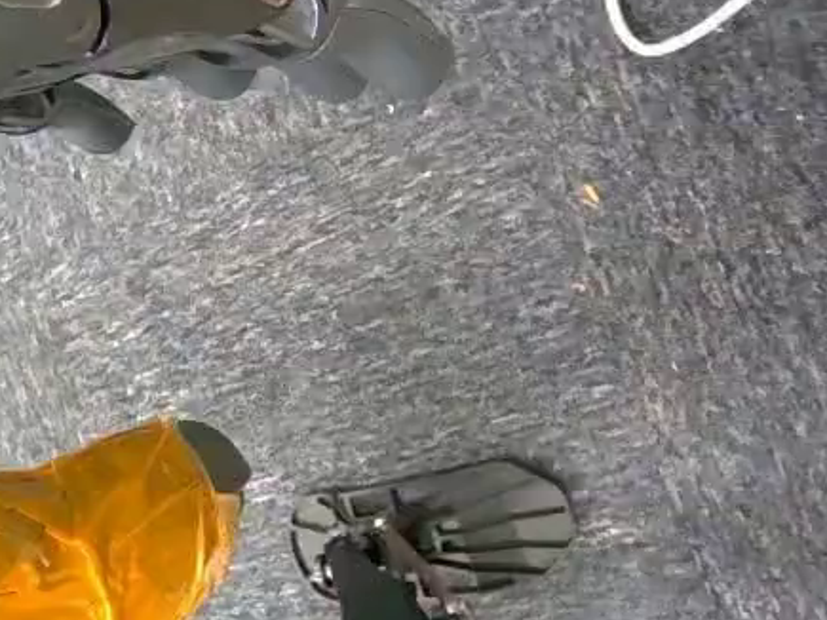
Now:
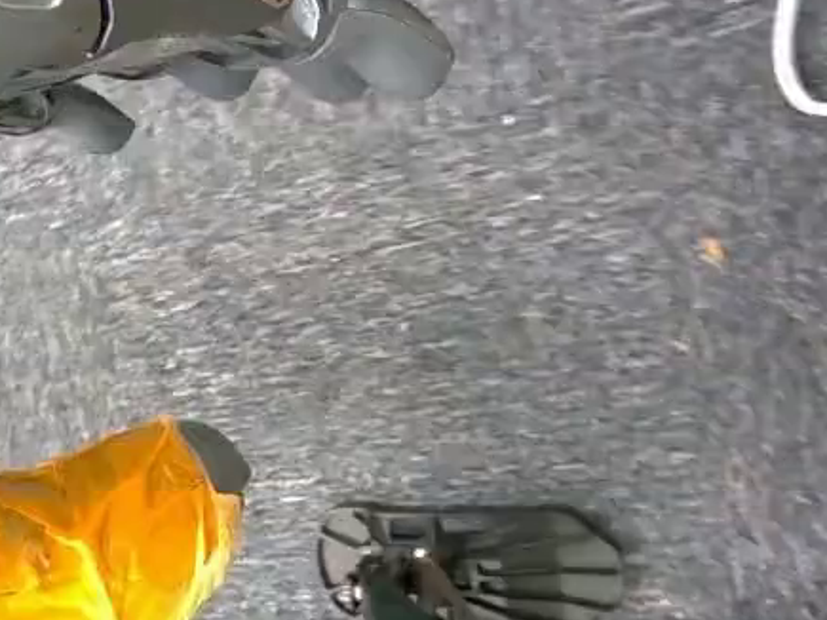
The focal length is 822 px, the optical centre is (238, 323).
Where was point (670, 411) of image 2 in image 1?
[583, 349]
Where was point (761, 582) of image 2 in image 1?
[695, 494]
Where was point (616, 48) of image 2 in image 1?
[473, 28]
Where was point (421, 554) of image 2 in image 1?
[379, 523]
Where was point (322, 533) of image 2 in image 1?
[293, 525]
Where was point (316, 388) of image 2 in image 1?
[265, 388]
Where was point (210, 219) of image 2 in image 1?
[143, 248]
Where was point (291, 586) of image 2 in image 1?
[276, 583]
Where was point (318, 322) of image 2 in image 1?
[256, 325]
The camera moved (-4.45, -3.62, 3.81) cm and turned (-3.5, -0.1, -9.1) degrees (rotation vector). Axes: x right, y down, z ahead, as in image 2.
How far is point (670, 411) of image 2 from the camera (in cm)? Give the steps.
Same point in image 1: (583, 349)
Lens distortion: small
Without the rotation = (583, 349) rotated by (3.5, 0.1, 9.1) degrees = (579, 353)
Parallax in x = 579 − 670 = -91 px
Pixels from centre = 579 − 238 = 341 px
Depth = (focal length × move right − pixels from centre × move ahead) / parallax = (822 × (-4.45) − 341 × 3.81) / (-91) = (-3657.9 − 1299.21) / (-91) = -4957.11 / (-91) = 54.5 cm
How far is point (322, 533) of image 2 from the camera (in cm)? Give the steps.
Same point in image 1: (293, 525)
Lens distortion: small
Without the rotation = (293, 525) rotated by (3.5, 0.1, 9.1) degrees = (265, 479)
Parallax in x = 265 − 322 = -57 px
Pixels from centre = 265 − 238 = 27 px
Depth = (focal length × move right − pixels from centre × move ahead) / parallax = (822 × (-4.45) − 27 × 3.81) / (-57) = (-3657.9 − 102.87) / (-57) = -3760.77 / (-57) = 66.0 cm
